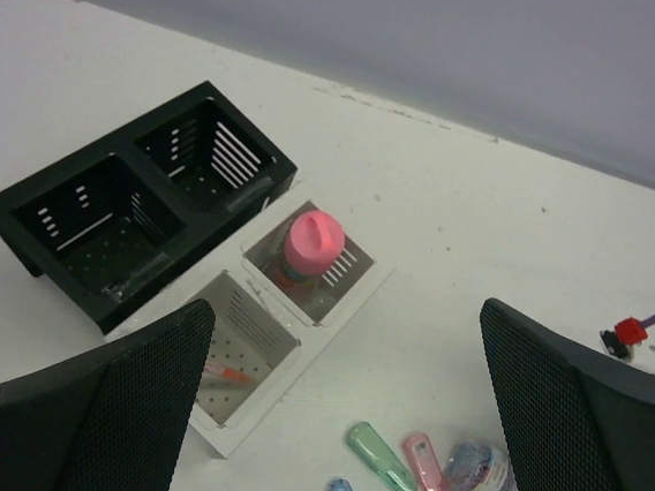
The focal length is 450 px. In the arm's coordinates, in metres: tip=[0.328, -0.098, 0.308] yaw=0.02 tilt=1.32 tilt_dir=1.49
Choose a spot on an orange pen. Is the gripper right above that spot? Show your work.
Orange pen: at (228, 374)
Spot straight below the gripper: (259, 402)
Gap right in the picture ≈ -0.013 m
Gap up in the picture ≈ 0.036 m
Picture right, in the arm's axes = (cos(yaw), sin(yaw)) = (cos(0.02), sin(0.02)) = (1.000, 0.020)
Picture up, in the arm's axes = (-sin(yaw), cos(yaw)) = (-0.020, 1.000)
Move = gap right × picture right + gap up × picture up = -0.013 × (1.000, 0.020) + 0.036 × (-0.020, 1.000) = (-0.014, 0.036) m
Target = tip + move = (0.328, -0.098) + (-0.014, 0.036) = (0.314, -0.062) m
Distance to move = √((-0.014)² + 0.036²) = 0.039 m
Lined up (within 0.02 m)? 0.039 ≥ 0.02, so no
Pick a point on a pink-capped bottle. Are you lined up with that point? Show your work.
Pink-capped bottle: at (310, 244)
Spot straight below the gripper: (259, 402)
Gap right in the picture ≈ 0.022 m
Gap up in the picture ≈ 0.107 m
Picture right, in the arm's axes = (cos(yaw), sin(yaw)) = (cos(0.02), sin(0.02)) = (1.000, 0.020)
Picture up, in the arm's axes = (-sin(yaw), cos(yaw)) = (-0.020, 1.000)
Move = gap right × picture right + gap up × picture up = 0.022 × (1.000, 0.020) + 0.107 × (-0.020, 1.000) = (0.020, 0.107) m
Target = tip + move = (0.328, -0.098) + (0.020, 0.107) = (0.348, 0.009) m
Distance to move = √(0.020² + 0.107²) = 0.109 m
Lined up (within 0.02 m)? 0.109 ≥ 0.02, so no
